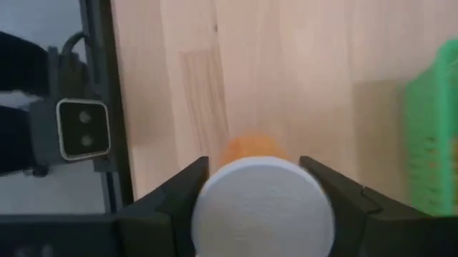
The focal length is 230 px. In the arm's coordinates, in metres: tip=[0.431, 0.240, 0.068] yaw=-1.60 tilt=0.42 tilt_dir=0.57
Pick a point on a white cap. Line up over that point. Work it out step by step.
White cap: pixel (262, 217)
Spot straight below the gripper: (251, 168)
Gap right in the image ≈ 0.007 m
Gap up in the image ≈ -0.012 m
Image right, in the arm's axes = (cos(yaw), sin(yaw)) = (cos(-1.60), sin(-1.60)) = (-0.029, -1.000)
Image up, in the arm's axes = (-sin(yaw), cos(yaw)) = (1.000, -0.029)
Move = gap right · image right + gap up · image up = 0.007 · (-0.029, -1.000) + (-0.012) · (1.000, -0.029) = (-0.012, -0.007) m
Goal = tip + move = (0.431, 0.240) + (-0.012, -0.007) = (0.419, 0.233) m
Length of the move = √((-0.012)² + (-0.007)²) = 0.014 m
Lined up before moving (within 0.02 m)? 0.014 < 0.02, so yes
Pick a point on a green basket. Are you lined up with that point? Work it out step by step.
Green basket: pixel (431, 91)
Spot straight below the gripper: (251, 168)
Gap right in the image ≈ 0.085 m
Gap up in the image ≈ 0.036 m
Image right, in the arm's axes = (cos(yaw), sin(yaw)) = (cos(-1.60), sin(-1.60)) = (-0.029, -1.000)
Image up, in the arm's axes = (-sin(yaw), cos(yaw)) = (1.000, -0.029)
Move = gap right · image right + gap up · image up = 0.085 · (-0.029, -1.000) + 0.036 · (1.000, -0.029) = (0.034, -0.086) m
Goal = tip + move = (0.431, 0.240) + (0.034, -0.086) = (0.465, 0.154) m
Length of the move = √(0.034² + (-0.086)²) = 0.092 m
Lined up (within 0.02 m)? 0.092 ≥ 0.02, so no
